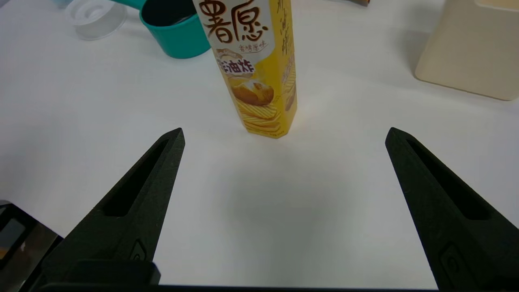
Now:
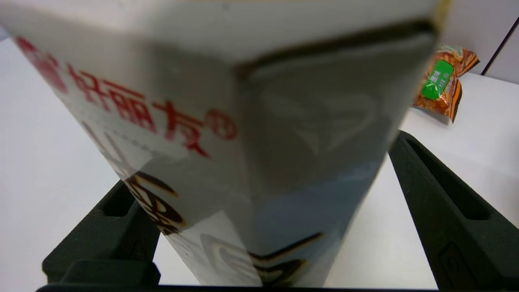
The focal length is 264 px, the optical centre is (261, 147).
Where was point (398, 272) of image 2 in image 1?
[338, 89]
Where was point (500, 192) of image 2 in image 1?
[395, 37]
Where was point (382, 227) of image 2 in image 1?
[328, 70]
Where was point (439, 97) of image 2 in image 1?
out of view
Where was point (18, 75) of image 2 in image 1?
[30, 35]
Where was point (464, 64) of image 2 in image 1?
out of view
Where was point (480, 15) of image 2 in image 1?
out of view
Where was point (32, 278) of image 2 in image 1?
[119, 145]
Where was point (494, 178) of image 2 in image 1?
[393, 30]
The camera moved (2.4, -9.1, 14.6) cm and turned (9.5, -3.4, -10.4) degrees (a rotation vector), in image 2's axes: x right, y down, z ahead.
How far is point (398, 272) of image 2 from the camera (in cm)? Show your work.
In image 1: (338, 89)
Lens distortion: small
With the camera's turn undone = (338, 89) rotated by (-9.5, 3.4, 10.4) degrees = (359, 149)
Shift in y = 149 - 272 = -123 px
Pixels from centre = 149 - 147 = 2 px
Depth = (focal length * move down - pixels from centre * move ahead) / shift = (264 * (-9.1) - 2 * 14.6) / (-123) = (-2402.4 - 29.2) / (-123) = -2431.6 / (-123) = 19.8 cm
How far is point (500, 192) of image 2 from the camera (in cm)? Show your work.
In image 1: (395, 37)
Lens distortion: small
With the camera's turn undone = (395, 37) rotated by (-9.5, 3.4, 10.4) degrees = (422, 109)
Shift in y = 109 - 192 = -83 px
Pixels from centre = 109 - 147 = -38 px
Depth = (focal length * move down - pixels from centre * move ahead) / shift = (264 * (-9.1) - (-38) * 14.6) / (-83) = (-2402.4 - (-554.8)) / (-83) = -1847.6 / (-83) = 22.3 cm
